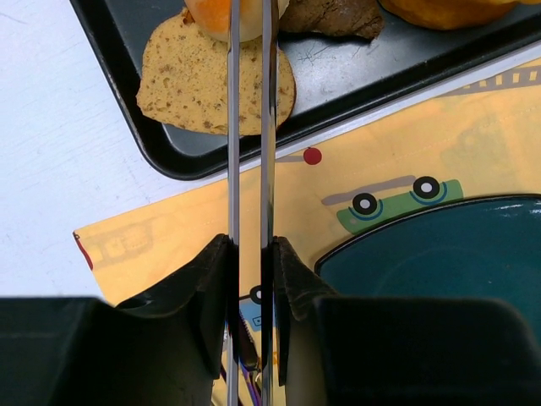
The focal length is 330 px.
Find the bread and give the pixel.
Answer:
(210, 12)

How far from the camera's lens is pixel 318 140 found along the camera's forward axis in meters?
0.26

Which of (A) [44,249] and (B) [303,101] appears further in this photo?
(A) [44,249]

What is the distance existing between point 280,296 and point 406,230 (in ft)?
0.63

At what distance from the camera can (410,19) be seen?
222 mm

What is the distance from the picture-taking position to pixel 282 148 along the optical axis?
26.1cm

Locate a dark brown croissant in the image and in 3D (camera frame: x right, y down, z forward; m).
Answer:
[334,16], at (0.045, -0.120, 0.209)

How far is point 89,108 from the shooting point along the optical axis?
274mm

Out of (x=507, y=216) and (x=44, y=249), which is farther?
(x=44, y=249)

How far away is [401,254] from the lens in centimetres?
24.9

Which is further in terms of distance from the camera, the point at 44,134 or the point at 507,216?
the point at 44,134

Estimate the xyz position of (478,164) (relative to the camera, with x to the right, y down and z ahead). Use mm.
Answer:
(159, -31, 245)

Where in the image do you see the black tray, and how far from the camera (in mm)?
(354, 72), 242 mm

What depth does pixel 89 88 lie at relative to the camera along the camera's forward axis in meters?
0.27

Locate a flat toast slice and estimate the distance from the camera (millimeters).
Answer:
(190, 80), 235 millimeters

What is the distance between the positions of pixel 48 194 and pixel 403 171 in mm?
305

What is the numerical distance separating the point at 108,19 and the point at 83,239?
0.19 meters

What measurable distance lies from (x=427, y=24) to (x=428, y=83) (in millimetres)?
40

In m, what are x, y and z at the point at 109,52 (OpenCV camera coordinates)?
(-0.115, -0.114, 0.244)

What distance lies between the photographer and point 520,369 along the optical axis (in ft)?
0.10

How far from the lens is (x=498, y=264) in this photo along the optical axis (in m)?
0.24
